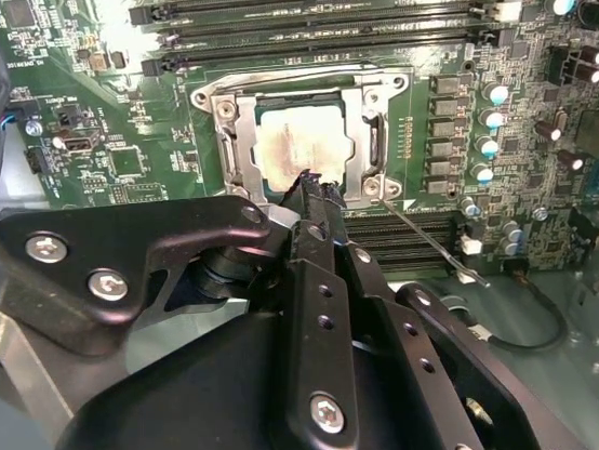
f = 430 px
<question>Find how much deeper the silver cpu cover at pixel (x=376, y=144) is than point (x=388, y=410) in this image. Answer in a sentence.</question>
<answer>Along the optical axis, the silver cpu cover at pixel (x=376, y=144) is offset behind point (x=388, y=410) by 14 cm.</answer>
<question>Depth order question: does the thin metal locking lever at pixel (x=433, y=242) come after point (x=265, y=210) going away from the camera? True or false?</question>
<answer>True.</answer>
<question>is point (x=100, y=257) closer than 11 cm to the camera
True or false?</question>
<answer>True.</answer>
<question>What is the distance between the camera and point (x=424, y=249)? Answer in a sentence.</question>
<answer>Measured from the camera, point (x=424, y=249) is 25 cm away.</answer>
